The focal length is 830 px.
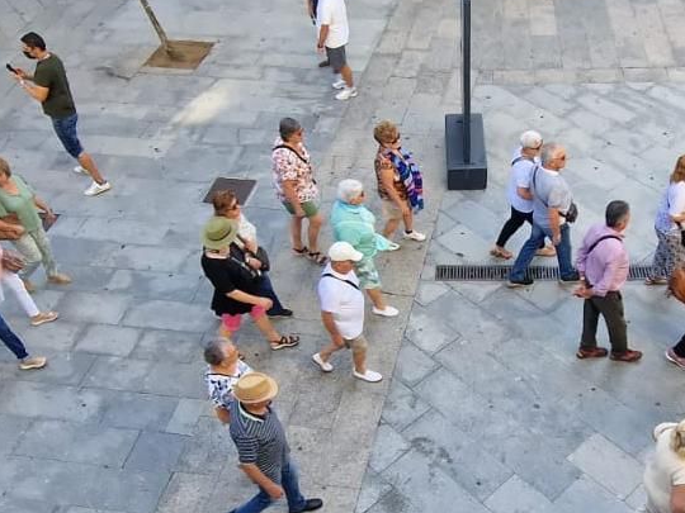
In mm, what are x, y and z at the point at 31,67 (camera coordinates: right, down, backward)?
(-4242, -2607, -11842)

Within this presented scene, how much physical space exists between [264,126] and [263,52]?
1906mm

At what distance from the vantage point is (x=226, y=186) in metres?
9.42

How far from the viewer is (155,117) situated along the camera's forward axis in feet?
35.2

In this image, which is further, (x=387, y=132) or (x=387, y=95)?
(x=387, y=95)

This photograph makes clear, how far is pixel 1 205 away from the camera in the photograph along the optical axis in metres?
7.69

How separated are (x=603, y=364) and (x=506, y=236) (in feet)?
5.09

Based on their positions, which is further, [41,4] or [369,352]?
[41,4]

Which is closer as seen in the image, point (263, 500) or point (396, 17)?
point (263, 500)

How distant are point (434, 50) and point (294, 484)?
7255 mm

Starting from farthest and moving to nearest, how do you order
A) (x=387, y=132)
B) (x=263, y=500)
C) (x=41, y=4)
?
(x=41, y=4) → (x=387, y=132) → (x=263, y=500)

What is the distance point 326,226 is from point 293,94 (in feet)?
8.73

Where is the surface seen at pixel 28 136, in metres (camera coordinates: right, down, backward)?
(-3.85, -1.50, -10.66)

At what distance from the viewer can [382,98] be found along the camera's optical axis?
1059cm

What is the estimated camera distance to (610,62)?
10.9 m

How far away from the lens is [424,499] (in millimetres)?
6228

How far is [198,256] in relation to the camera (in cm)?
864

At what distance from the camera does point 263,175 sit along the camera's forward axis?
956 cm

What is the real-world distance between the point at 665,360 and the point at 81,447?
4.93 meters

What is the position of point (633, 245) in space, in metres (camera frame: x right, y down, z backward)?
(2.94, -0.12, -8.14)

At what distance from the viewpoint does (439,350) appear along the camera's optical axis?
7379 millimetres

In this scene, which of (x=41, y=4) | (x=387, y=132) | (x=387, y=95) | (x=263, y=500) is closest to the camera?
(x=263, y=500)

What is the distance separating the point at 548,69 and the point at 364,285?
5.24 m
